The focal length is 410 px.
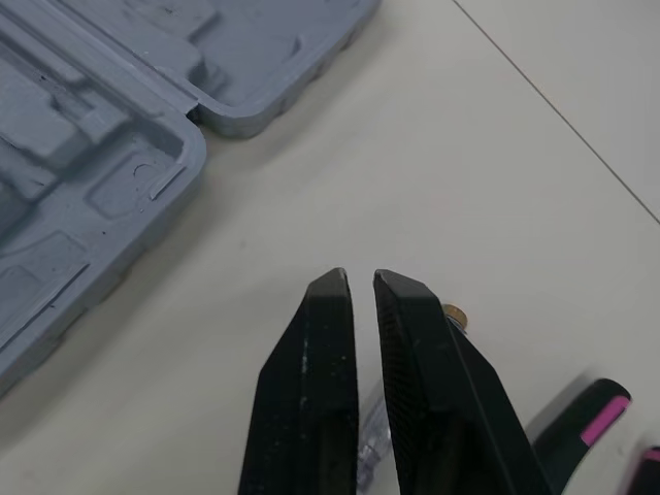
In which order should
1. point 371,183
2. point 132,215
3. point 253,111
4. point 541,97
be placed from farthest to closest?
point 541,97 > point 371,183 > point 253,111 > point 132,215

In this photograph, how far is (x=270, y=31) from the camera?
18.0 cm

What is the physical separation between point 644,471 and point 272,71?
223 millimetres

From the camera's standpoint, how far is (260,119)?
156mm

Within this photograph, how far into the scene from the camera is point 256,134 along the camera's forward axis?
164mm

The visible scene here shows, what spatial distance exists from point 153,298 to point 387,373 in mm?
88

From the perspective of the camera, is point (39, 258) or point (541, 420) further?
point (541, 420)

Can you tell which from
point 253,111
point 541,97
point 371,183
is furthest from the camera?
point 541,97

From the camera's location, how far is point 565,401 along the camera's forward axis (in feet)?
0.530

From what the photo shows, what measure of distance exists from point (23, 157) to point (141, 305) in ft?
0.210

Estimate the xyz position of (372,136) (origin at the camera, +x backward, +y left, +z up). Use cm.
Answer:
(-18.0, -1.9, 5.2)

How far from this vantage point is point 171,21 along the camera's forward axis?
16.9 centimetres

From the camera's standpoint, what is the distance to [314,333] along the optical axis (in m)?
0.068

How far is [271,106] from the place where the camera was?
0.156 meters

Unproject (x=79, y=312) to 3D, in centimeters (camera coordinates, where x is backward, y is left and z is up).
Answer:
(-12.1, 7.6, -1.8)

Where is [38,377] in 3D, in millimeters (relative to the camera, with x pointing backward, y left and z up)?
(-120, 88, -37)

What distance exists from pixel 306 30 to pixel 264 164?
72mm

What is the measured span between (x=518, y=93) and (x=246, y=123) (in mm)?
150

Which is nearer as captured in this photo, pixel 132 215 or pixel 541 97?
pixel 132 215

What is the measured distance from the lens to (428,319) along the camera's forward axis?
0.070 metres

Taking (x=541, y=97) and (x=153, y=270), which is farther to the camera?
(x=541, y=97)

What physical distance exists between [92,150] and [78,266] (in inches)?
1.79

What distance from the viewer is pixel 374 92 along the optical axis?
18.8 centimetres
